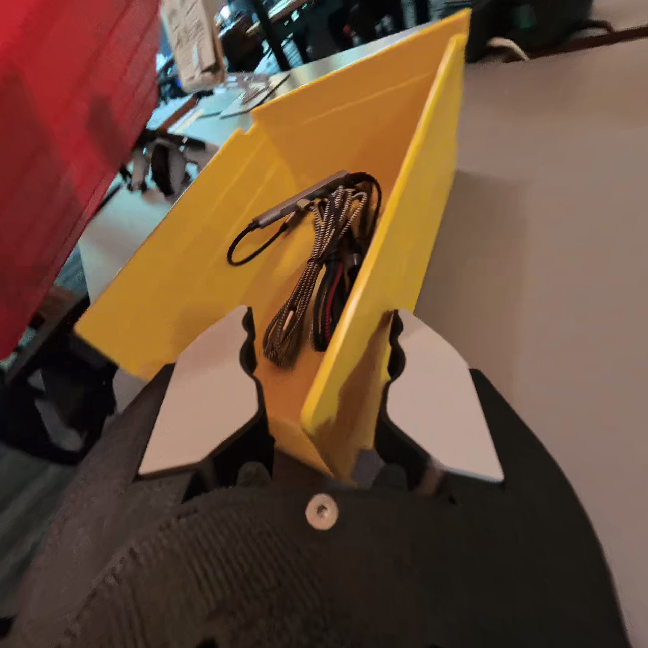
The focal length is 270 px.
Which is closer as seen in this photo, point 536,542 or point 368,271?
point 536,542

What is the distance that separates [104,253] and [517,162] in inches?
30.01

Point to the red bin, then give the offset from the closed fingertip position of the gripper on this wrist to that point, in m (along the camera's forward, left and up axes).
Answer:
(64, 139), offset (-0.015, 0.124, 0.081)

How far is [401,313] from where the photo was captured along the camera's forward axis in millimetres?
121

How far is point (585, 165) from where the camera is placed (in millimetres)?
202

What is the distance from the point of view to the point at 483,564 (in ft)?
0.146

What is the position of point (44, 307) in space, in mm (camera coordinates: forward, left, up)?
(1096, 1128, 65)

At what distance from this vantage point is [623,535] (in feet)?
0.356

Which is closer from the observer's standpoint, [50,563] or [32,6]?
[50,563]

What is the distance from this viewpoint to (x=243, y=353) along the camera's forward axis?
9.6 cm

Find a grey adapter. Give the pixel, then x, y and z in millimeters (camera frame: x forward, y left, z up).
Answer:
(293, 203), at (253, 28, 112)

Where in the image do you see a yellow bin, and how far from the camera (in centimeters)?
[196, 280], 25.2 centimeters

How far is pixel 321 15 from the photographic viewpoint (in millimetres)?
1745

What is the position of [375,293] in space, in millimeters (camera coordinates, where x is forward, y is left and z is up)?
(119, -23, 13)

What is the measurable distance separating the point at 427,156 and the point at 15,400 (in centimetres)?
97.0

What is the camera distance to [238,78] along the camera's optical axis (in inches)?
28.65

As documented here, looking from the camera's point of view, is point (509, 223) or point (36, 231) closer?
point (36, 231)

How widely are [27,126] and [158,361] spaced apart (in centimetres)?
16.5

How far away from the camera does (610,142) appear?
20.2cm

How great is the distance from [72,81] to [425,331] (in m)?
0.186
